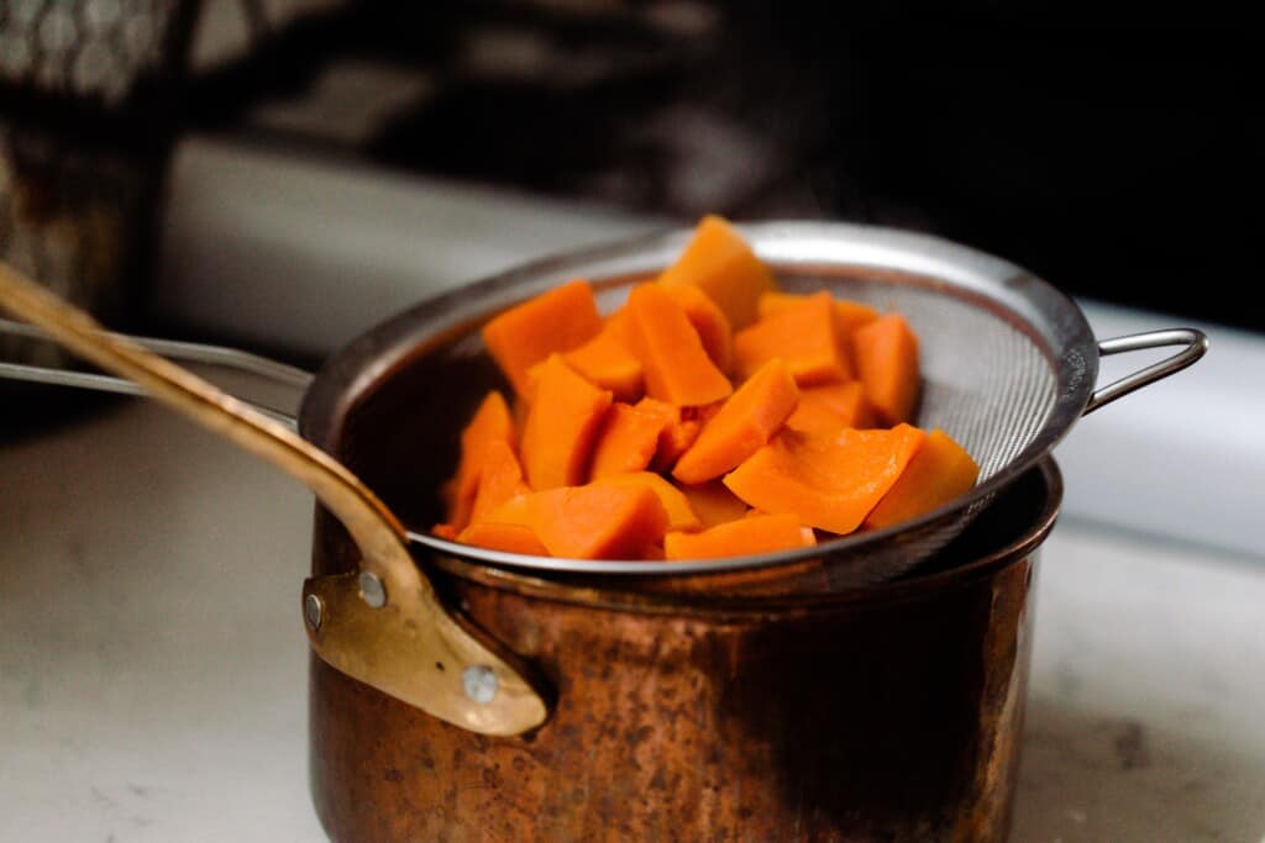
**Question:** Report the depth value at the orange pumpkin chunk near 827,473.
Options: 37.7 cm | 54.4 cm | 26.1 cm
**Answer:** 54.4 cm

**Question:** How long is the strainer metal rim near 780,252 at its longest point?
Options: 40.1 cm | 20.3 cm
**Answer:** 20.3 cm

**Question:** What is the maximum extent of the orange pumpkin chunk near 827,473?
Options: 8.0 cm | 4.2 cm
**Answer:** 4.2 cm

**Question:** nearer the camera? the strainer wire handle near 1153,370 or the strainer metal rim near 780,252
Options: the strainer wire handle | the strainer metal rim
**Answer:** the strainer wire handle

